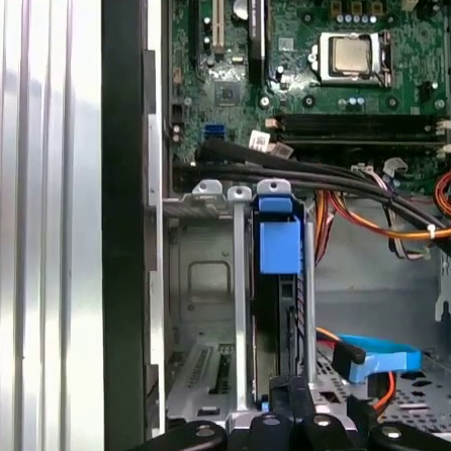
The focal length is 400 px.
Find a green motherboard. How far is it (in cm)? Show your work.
Position in the image: (214, 91)
Endpoints: (172, 75), (446, 68)
Apparent span = √((446 - 172)² + (75 - 68)²) = 274 px
Real span ≈ 24.4 cm
Distance from the camera = focal length · real span / apparent span = 400 · 24.4 / 274 = 35.6 cm
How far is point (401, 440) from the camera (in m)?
0.103
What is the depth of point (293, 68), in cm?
35.0
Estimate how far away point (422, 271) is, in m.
0.370
